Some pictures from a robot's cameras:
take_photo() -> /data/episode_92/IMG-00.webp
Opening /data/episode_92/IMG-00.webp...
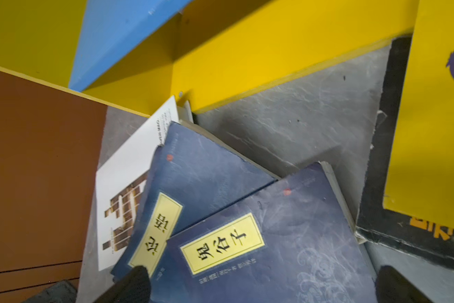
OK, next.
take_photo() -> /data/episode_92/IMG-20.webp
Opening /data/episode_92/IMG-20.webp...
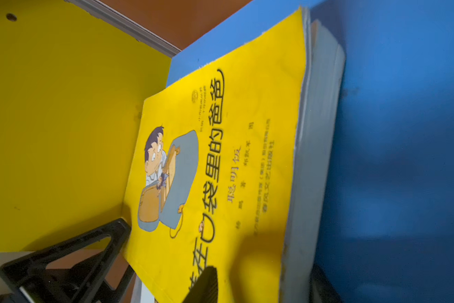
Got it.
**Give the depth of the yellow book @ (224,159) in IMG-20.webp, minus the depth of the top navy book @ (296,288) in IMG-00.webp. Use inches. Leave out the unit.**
-3.0

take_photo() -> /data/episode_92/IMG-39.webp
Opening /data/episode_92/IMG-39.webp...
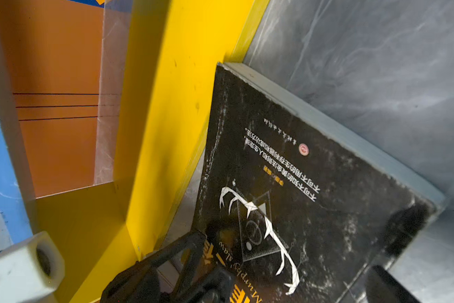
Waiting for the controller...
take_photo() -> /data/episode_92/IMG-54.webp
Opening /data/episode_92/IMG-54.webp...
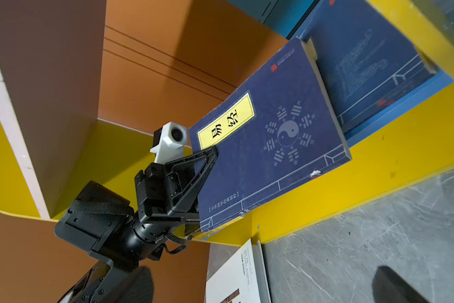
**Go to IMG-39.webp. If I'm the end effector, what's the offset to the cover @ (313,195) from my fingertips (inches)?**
1.2 to the right / 0.3 up / 1.5 forward

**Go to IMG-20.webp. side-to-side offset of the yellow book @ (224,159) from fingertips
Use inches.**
0.7 to the left

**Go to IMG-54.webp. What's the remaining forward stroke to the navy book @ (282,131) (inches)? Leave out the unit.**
5.8

